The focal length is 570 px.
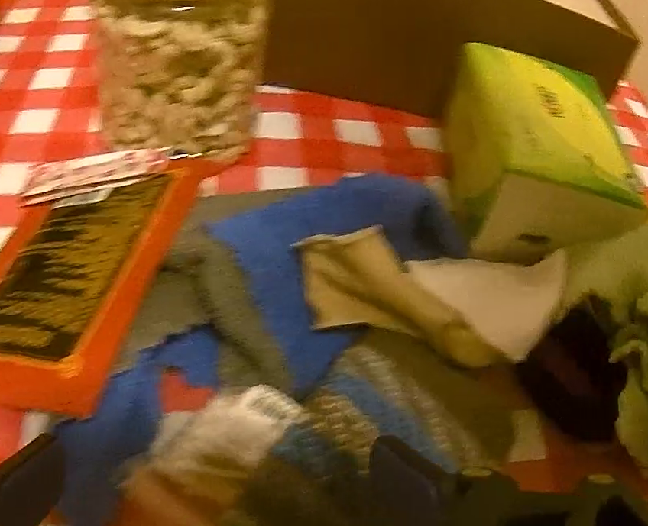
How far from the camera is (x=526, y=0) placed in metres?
0.333

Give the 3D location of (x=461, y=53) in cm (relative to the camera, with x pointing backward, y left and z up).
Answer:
(-36.6, -9.8, 14.3)

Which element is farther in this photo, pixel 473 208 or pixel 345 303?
pixel 473 208

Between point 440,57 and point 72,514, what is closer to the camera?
point 72,514

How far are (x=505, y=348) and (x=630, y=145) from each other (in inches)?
13.16

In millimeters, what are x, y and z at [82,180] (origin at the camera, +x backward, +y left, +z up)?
(-293, 131, 47)

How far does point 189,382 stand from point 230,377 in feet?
0.061

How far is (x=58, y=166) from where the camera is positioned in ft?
1.016

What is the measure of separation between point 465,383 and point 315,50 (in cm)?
25.1

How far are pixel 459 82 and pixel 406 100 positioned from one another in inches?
2.08

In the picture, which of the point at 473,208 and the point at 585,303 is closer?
the point at 585,303

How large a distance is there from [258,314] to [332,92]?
0.227 m

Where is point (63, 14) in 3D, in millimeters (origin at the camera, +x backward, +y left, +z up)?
(-437, 221, 228)

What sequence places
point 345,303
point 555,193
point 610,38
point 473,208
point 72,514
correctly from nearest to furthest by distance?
1. point 72,514
2. point 345,303
3. point 555,193
4. point 473,208
5. point 610,38

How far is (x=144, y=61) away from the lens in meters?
0.272

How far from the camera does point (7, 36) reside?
40.4 cm

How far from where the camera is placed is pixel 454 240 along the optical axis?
1.031 ft

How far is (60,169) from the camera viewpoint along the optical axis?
1.005 feet

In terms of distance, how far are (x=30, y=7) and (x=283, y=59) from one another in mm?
260

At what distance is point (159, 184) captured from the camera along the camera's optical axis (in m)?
0.284

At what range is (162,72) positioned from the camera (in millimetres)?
274

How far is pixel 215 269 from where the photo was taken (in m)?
0.238

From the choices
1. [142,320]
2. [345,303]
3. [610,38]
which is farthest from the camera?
[610,38]
